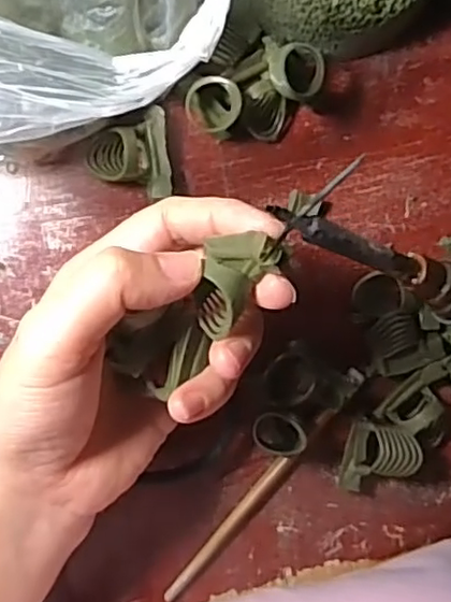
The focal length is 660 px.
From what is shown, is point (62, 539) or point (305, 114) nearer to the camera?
point (62, 539)

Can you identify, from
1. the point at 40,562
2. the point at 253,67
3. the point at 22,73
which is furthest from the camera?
the point at 253,67

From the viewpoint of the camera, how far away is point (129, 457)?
9.83 inches

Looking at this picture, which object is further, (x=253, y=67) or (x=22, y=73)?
(x=253, y=67)

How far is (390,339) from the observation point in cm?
30.2

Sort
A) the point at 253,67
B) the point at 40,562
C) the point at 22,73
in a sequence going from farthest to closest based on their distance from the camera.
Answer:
1. the point at 253,67
2. the point at 40,562
3. the point at 22,73

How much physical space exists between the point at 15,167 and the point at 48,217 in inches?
1.10

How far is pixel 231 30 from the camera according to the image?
293mm

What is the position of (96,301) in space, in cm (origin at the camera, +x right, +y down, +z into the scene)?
(-4.0, 0.0, 20.2)

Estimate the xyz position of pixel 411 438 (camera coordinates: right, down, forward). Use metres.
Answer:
(0.087, 0.064, 0.304)

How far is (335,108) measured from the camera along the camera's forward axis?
316 mm

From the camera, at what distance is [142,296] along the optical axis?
208mm

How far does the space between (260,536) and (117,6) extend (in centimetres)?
24.5

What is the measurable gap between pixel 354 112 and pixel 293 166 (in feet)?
0.13

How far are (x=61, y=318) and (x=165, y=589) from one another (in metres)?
0.17

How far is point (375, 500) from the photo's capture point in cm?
32.7

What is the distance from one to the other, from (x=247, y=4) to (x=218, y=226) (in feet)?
0.40

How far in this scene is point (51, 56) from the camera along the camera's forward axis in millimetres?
206

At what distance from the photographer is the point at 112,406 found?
0.24 m

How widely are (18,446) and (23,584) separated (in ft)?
0.22

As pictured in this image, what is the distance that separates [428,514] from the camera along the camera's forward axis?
0.33 metres

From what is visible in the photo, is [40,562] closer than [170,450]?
Yes

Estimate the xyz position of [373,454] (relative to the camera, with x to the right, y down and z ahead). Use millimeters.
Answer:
(70, 72, 310)
